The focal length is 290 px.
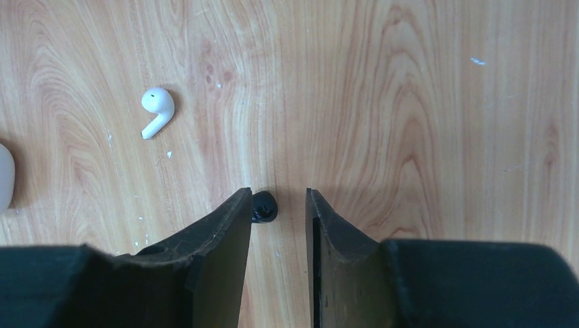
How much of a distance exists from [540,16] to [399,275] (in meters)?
0.17

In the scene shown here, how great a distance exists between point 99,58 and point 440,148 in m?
0.20

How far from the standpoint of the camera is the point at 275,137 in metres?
0.17

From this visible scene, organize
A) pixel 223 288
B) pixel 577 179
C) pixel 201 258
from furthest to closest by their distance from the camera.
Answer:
pixel 577 179 > pixel 223 288 > pixel 201 258

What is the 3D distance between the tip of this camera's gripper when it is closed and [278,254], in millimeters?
47

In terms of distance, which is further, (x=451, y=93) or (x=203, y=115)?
(x=203, y=115)

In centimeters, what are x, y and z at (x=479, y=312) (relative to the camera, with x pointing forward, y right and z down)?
(2.9, 2.0, 1.5)

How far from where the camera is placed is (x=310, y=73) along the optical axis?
15.7 centimetres

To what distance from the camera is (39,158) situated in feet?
0.62

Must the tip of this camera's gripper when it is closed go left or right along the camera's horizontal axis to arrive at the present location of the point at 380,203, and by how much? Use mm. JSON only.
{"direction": "right", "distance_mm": 59}

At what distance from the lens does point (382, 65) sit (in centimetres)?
15.1

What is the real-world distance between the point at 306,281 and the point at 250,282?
0.04 meters

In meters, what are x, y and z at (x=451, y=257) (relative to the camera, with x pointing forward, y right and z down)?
(0.033, 0.019, 0.011)

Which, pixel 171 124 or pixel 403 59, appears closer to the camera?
pixel 403 59

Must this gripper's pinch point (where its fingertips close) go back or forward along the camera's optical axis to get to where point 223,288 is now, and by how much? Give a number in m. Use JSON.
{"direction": "back", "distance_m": 0.060}

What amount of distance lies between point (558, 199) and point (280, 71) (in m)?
0.16

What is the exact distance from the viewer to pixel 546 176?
149 millimetres

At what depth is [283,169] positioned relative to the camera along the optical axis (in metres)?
0.17

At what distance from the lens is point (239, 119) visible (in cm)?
16.6

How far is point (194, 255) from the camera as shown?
68 millimetres

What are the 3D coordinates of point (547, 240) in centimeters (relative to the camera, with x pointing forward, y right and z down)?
(15.5, 13.9, 4.2)

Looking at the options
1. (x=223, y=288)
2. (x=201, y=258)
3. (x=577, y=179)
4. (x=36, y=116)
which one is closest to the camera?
(x=201, y=258)

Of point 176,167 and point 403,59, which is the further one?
point 176,167

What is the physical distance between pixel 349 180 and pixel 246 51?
9.0 cm

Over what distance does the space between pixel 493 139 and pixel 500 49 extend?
4.4 centimetres

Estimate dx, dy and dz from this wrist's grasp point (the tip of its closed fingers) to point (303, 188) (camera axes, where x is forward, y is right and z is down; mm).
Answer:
(19, 16, -3)

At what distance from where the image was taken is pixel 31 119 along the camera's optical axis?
0.606 feet
